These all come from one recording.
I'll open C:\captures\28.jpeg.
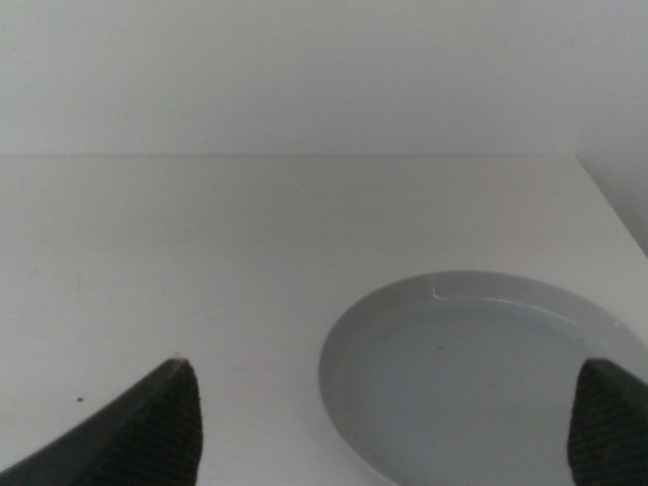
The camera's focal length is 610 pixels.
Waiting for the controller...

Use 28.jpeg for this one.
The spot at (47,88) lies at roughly 60.7 centimetres from the camera.
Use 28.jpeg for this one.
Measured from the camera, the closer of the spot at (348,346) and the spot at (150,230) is the spot at (348,346).
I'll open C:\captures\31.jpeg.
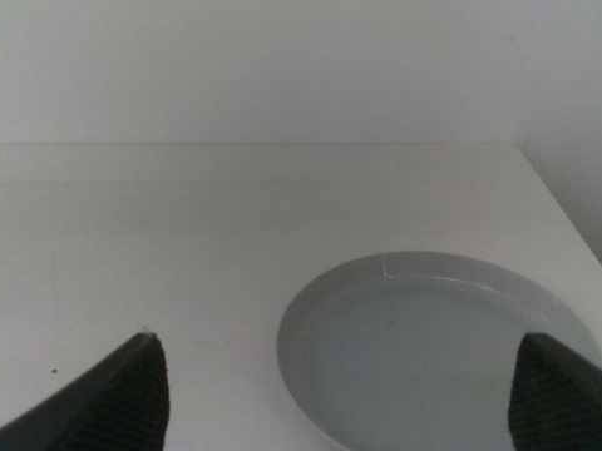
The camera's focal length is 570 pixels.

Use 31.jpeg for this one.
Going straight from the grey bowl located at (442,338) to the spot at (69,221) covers 32.6 centimetres.
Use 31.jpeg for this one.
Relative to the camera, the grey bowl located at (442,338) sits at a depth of 35.7 centimetres.
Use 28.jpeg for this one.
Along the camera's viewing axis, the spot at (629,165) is 61.9 centimetres out.
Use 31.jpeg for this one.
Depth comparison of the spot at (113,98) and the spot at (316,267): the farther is the spot at (113,98).
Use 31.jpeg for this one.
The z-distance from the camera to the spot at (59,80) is 59.7 centimetres.
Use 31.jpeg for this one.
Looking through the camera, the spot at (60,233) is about 47.1 centimetres away.
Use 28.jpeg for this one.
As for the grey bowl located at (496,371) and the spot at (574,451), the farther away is the grey bowl located at (496,371).
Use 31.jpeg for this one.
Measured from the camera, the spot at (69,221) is 49.0 centimetres away.
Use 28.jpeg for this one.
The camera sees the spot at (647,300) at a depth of 40.4 centimetres.
